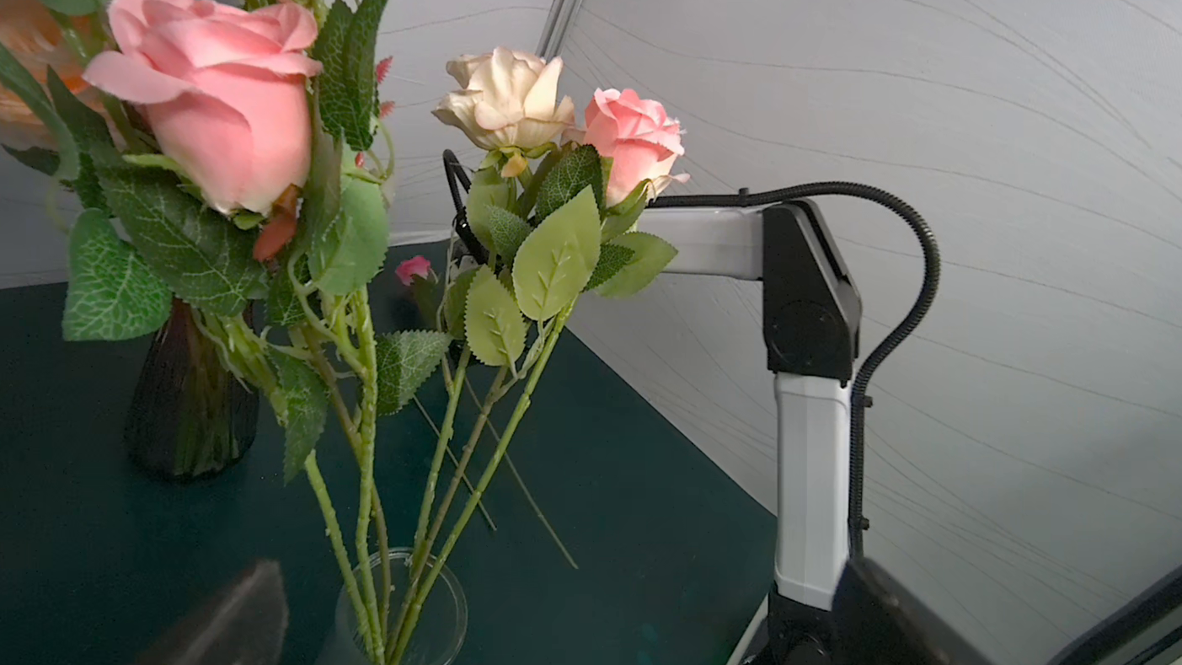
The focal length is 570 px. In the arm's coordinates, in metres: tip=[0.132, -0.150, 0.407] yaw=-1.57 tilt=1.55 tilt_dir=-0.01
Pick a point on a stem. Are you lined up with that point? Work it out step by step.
Stem: pixel (427, 581)
Where the gripper would land if lowered straight down: below the image
Offset right in the image: about 0.013 m
Offset up in the image: about 0.136 m
Image right, in the arm's axes = (cos(yaw), sin(yaw)) = (cos(-1.57), sin(-1.57)) = (0.001, -1.000)
Image up, in the arm's axes = (-sin(yaw), cos(yaw)) = (1.000, 0.001)
Move = offset right * image right + offset up * image up = 0.013 * (0.001, -1.000) + 0.136 * (1.000, 0.001) = (0.136, -0.013) m
Target = tip + move = (0.132, -0.150) + (0.136, -0.013) = (0.268, -0.163) m
Length of the move = sqrt(0.136^2 + (-0.013)^2) = 0.137 m
Lined up (within 0.02 m)? 0.137 >= 0.02, so no
